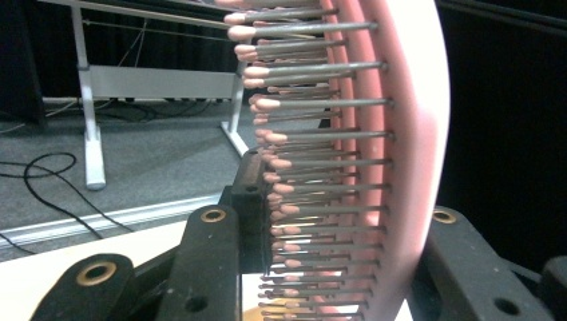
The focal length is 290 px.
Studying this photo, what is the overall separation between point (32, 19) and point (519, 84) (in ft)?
6.217

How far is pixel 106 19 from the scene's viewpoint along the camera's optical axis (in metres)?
1.379

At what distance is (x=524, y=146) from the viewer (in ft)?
2.845

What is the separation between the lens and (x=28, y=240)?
972 millimetres

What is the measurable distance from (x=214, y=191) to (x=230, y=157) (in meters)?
0.310

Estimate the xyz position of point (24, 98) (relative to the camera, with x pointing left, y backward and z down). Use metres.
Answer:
(1.083, -1.206, -0.263)

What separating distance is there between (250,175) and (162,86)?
158.4 centimetres

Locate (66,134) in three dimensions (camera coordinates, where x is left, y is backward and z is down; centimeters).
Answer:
(109.6, -145.4, -13.5)

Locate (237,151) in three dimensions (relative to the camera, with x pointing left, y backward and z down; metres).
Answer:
(0.267, -1.685, -0.054)

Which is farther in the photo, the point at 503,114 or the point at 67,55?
the point at 67,55

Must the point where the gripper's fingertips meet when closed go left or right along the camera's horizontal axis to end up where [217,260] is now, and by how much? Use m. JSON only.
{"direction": "left", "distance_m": 0.023}

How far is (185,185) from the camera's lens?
137.2 centimetres

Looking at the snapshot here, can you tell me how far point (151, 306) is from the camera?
6.1 cm

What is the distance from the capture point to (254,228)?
8.2cm

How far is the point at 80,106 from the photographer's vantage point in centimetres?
162.6

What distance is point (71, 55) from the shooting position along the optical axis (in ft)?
4.623

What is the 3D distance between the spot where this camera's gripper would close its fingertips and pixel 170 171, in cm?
142.5

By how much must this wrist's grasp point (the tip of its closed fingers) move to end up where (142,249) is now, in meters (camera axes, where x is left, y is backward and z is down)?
(0.181, -0.239, 0.100)

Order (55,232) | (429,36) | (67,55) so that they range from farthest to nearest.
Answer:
(67,55), (55,232), (429,36)

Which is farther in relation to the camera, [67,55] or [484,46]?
[67,55]

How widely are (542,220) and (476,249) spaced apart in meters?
1.059

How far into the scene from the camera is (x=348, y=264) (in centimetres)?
7.4

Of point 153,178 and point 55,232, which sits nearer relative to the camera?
point 55,232

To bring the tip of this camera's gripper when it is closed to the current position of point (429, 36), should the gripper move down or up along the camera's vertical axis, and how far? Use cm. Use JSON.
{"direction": "up", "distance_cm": 3.0}

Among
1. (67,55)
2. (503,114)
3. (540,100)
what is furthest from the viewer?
(67,55)

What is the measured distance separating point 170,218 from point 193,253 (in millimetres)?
1236

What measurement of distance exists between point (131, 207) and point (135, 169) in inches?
10.13
